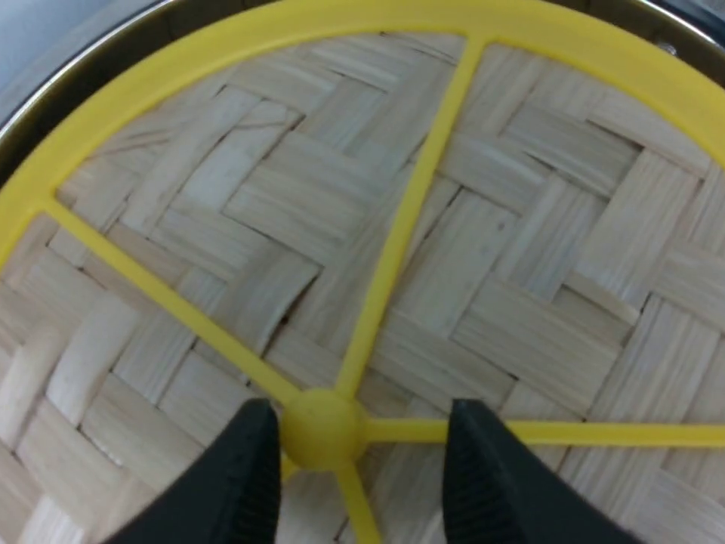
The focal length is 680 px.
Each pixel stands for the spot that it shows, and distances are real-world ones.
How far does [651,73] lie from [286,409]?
0.359 ft

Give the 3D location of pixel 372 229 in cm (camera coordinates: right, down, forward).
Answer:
(0.2, -0.9, 14.2)

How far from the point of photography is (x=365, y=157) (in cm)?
15.0

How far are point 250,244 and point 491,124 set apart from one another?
0.059m

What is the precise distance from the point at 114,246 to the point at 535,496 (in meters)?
0.107

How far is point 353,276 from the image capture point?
139mm

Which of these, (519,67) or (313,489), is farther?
(519,67)

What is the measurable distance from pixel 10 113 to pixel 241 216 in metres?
0.071

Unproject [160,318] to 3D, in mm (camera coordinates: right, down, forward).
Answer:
(-42, 10, 141)

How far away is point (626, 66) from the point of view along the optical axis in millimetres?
157

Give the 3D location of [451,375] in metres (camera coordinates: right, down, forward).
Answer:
(0.017, 0.020, 0.130)

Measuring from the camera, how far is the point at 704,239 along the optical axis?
0.140 meters

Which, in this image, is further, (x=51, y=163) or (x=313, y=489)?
(x=51, y=163)

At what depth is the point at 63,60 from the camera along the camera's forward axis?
0.175 metres

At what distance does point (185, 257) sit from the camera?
0.480 feet

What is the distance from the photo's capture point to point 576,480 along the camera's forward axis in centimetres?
12.3

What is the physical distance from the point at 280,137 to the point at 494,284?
0.060 metres

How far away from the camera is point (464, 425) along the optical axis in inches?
4.15

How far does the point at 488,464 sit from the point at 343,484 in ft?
0.133

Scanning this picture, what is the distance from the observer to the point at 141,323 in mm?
141
